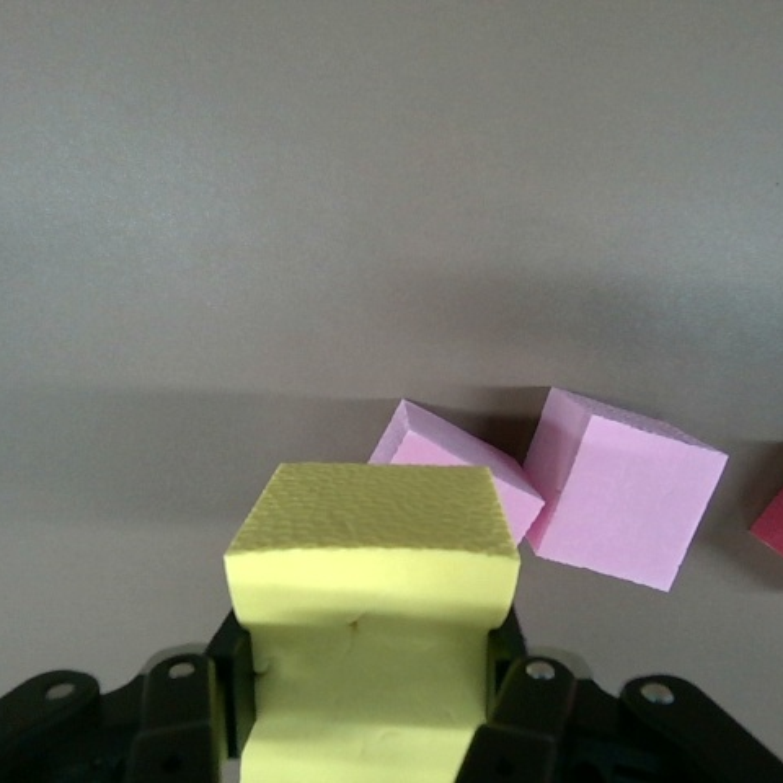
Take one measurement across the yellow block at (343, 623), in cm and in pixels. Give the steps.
True size ≈ 5.4 cm
Opposite edges: (243, 623), (498, 623)
Apparent size = 498 − 243 = 255 px
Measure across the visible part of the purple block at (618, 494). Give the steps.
True size ≈ 7.6 cm
Opposite edges: (526, 465), (698, 520)
Apparent size = √((698 − 526)² + (520 − 465)²) = 181 px
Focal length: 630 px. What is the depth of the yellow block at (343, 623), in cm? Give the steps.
Distance = focal length × true size ÷ apparent size = 630 × 5.4 ÷ 255 = 13.3 cm
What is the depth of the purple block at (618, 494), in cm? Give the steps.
Distance = focal length × true size ÷ apparent size = 630 × 7.6 ÷ 181 = 26.5 cm
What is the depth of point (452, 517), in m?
0.144
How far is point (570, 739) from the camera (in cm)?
10.4
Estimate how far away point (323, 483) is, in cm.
16.4
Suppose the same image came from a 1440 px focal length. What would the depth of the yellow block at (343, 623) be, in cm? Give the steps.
Distance = focal length × true size ÷ apparent size = 1440 × 5.4 ÷ 255 = 30.5 cm
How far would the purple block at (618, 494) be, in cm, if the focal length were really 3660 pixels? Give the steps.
Distance = focal length × true size ÷ apparent size = 3660 × 7.6 ÷ 181 = 153.7 cm
